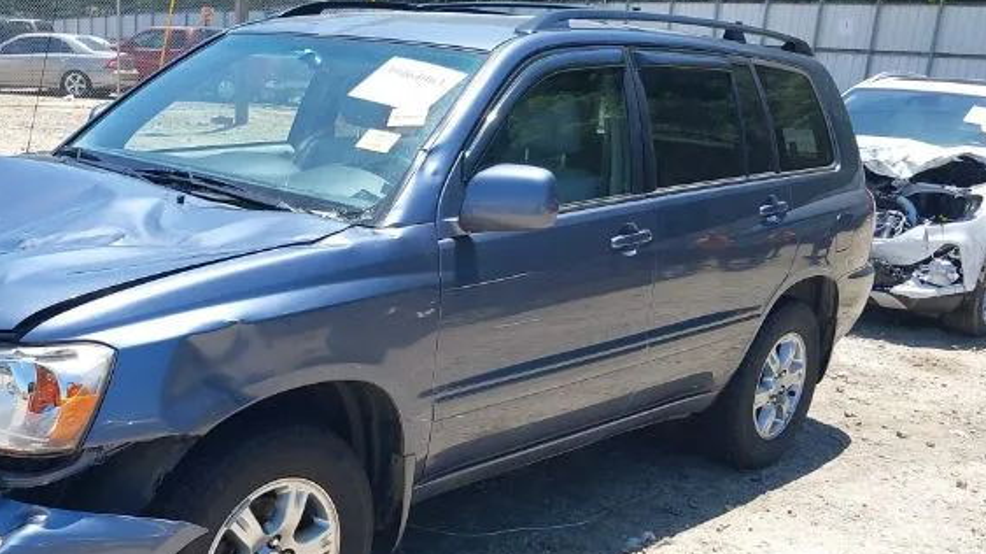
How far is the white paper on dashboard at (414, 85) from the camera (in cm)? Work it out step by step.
Edges: (347, 94), (466, 76)
True size ≈ 40.0 cm
Size in pixels = √((466 − 347)² + (94 − 76)²) = 120 px
Focal length ≈ 1230 px
Depth = focal length × true size / size in pixels = 1230 × 40.0 / 120 = 410.0 cm
